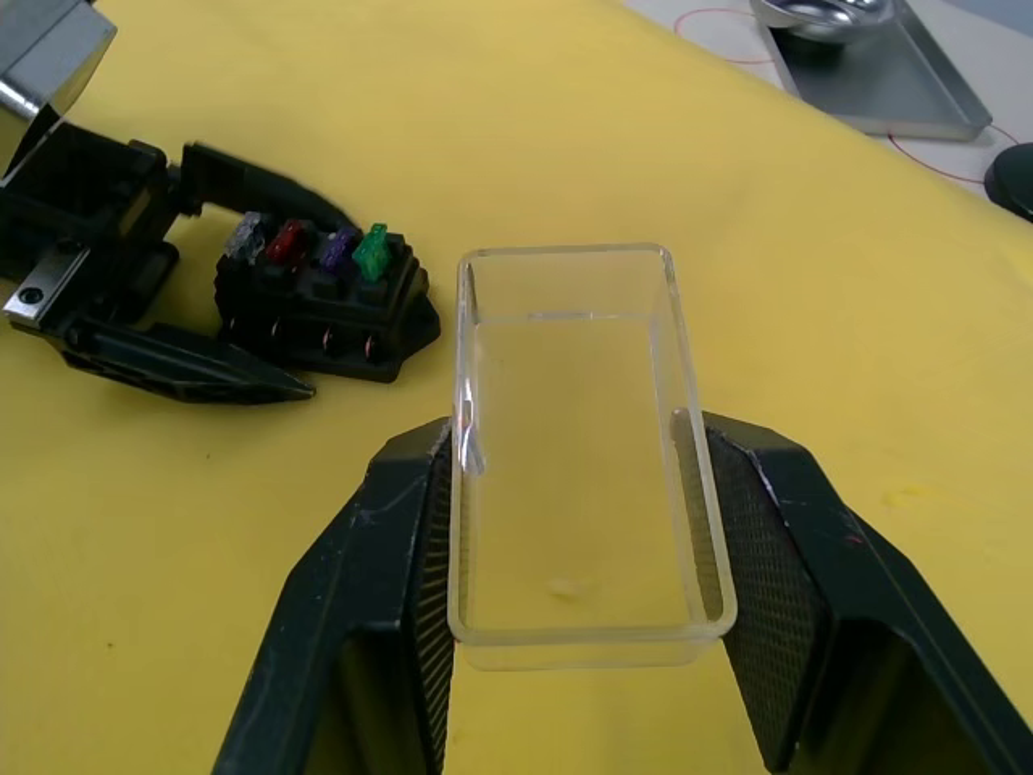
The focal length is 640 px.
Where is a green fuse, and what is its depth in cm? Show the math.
Location: (372, 254)
Endpoints: (361, 273), (386, 235)
Span in the image = sqrt((386 - 361)^2 + (273 - 235)^2) = 45 px
True span: about 1.5 cm
Distance from the camera = focal length * true span / span in the image = 640 * 1.5 / 45 = 21.3 cm
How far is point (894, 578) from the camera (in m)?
0.06
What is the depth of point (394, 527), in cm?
6.7
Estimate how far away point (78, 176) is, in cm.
19.8
